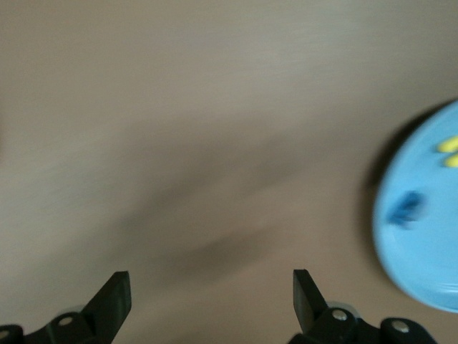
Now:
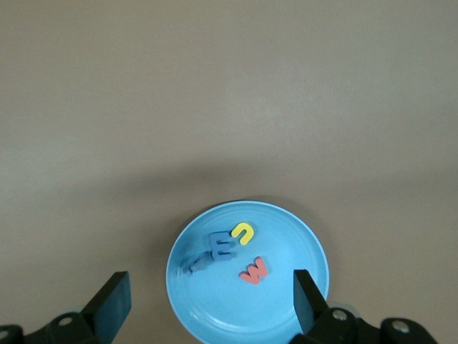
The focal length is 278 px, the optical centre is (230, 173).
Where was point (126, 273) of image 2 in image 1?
on the gripper
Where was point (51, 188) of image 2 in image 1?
[168, 168]
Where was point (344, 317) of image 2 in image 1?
on the gripper
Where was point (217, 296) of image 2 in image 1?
[438, 245]
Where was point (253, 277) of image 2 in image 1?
out of view
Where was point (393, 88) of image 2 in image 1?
out of view
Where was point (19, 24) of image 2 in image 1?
out of view
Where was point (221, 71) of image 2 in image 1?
out of view
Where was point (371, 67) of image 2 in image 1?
out of view
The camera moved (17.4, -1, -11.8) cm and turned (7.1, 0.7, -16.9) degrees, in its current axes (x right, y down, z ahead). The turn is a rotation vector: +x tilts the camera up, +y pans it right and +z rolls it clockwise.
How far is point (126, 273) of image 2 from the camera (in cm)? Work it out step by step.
Same point in image 1: it moves with the camera, so can't triangulate
Depth ≈ 14.6 cm
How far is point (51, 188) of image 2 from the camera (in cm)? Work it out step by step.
Same point in image 1: (168, 168)
Lens distortion: small
Corrected for the turn = (168, 168) rotated by (-7.1, -0.7, 16.9) degrees = (163, 184)
Shift in x = 163 - 51 = 112 px
Pixels from centre = 163 - 230 = -67 px
Depth = (focal length × move right - pixels from centre × move ahead) / shift = (278 × 17.4 - (-67) × (-11.8)) / 112 = (4837.2 - 790.6) / 112 = 4046.6 / 112 = 36.1 cm
